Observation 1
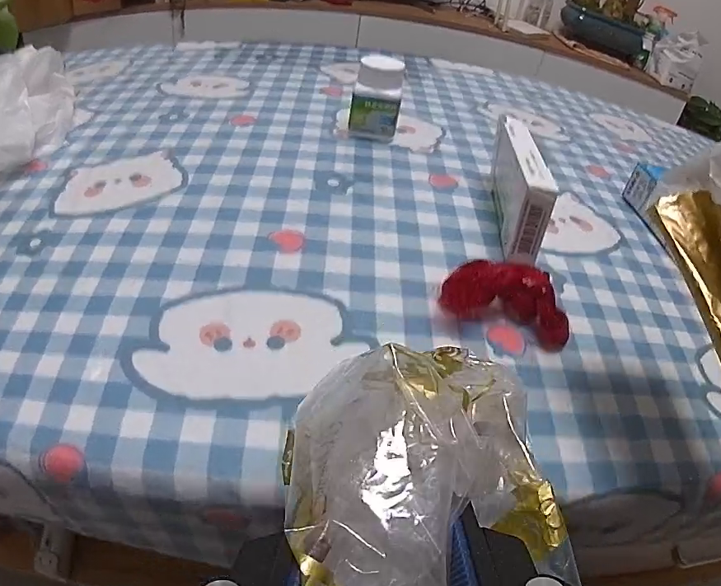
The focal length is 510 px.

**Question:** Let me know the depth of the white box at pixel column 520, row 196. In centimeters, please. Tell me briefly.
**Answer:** Roughly 29.8 centimeters.

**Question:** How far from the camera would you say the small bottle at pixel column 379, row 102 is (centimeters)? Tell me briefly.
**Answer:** Roughly 40.2 centimeters.

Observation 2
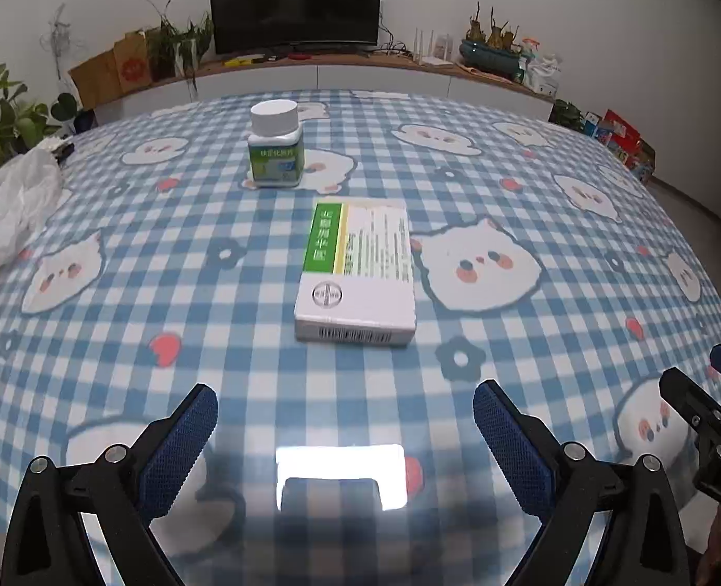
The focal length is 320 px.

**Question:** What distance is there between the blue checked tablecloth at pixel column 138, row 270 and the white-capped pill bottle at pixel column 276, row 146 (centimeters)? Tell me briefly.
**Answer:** Approximately 13.9 centimeters.

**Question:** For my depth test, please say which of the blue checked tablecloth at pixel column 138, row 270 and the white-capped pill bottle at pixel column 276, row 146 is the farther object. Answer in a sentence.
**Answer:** The more distant is the white-capped pill bottle.

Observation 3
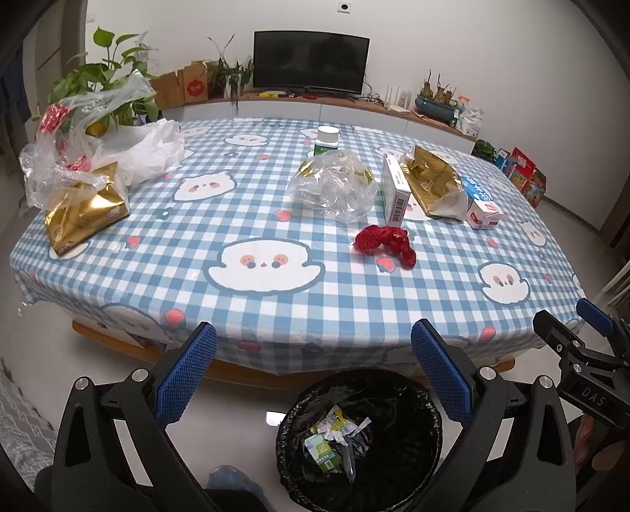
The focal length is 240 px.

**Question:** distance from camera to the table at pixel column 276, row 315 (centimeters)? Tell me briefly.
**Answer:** 22.0 centimeters or so.

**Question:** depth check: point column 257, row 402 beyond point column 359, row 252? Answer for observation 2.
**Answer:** no

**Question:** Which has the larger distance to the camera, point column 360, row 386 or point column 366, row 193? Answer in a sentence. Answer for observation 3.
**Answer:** Point column 360, row 386 lies farther out.

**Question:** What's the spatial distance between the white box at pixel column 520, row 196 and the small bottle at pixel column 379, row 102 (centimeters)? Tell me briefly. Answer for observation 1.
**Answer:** Looks like 16.6 centimeters.

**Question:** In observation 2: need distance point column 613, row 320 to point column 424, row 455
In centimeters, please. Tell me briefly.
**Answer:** Just about 19.0 centimeters.

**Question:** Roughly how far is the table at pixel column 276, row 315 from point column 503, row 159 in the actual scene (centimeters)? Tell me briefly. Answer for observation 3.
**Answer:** Somewhere around 232.8 centimeters.

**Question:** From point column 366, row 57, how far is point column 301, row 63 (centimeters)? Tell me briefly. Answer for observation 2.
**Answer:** Approximately 29.0 centimeters.

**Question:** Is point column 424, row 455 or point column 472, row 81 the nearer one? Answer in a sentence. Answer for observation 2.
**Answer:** Pretty sure it's point column 424, row 455.

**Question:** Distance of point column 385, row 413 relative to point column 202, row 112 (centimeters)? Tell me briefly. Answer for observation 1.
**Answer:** Close to 42.3 centimeters.

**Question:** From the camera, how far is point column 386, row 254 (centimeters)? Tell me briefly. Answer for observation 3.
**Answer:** About 28.6 centimeters.

